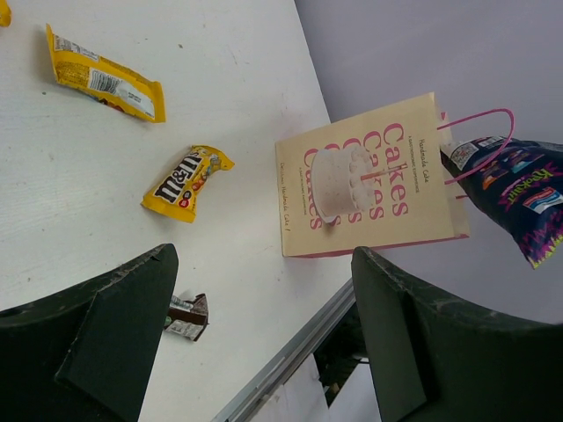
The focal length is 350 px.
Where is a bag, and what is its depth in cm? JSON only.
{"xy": [361, 178], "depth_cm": 52.4}
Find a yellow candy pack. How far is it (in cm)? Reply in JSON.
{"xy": [172, 198], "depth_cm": 40.8}
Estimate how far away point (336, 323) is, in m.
0.670
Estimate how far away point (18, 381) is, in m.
0.062
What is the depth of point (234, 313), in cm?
48.6
